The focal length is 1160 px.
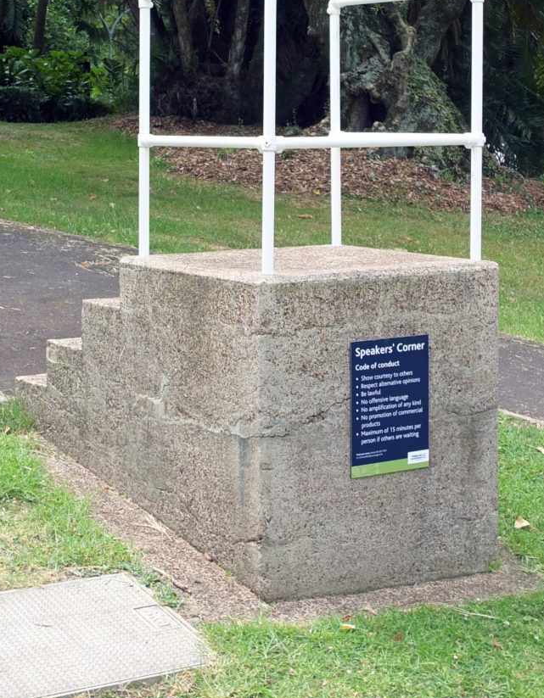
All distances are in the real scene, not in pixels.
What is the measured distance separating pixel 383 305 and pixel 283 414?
55 cm

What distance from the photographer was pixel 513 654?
12.6 ft

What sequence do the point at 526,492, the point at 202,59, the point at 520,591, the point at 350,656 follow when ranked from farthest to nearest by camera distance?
the point at 202,59, the point at 526,492, the point at 520,591, the point at 350,656

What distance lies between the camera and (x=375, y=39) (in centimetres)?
1769

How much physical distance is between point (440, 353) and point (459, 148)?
48.7 ft

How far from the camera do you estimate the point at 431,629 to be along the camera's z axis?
3984 mm

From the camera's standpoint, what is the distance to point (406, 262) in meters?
4.45

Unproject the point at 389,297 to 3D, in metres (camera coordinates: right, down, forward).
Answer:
(0.43, -0.19, 4.22)

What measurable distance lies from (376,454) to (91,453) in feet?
5.32

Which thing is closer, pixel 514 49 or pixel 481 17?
pixel 481 17

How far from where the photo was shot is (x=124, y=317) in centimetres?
483

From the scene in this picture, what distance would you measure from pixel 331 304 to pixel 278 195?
11.8 metres

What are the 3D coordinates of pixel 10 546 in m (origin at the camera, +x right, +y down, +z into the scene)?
(-0.98, 0.74, 4.38)

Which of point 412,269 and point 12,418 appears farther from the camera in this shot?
point 12,418

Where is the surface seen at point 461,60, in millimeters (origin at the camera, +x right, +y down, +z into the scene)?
(3665, -5586, 22310)

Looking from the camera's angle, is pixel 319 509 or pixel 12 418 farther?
pixel 12 418

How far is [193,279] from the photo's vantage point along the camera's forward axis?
4.34 meters

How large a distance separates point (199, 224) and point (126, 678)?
9731mm

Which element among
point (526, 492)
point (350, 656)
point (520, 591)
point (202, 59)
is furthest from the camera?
point (202, 59)

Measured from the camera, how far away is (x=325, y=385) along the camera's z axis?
4158 mm

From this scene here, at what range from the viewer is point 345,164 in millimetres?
17430

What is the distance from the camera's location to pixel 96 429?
5.28m

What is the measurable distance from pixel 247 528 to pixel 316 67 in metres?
18.2
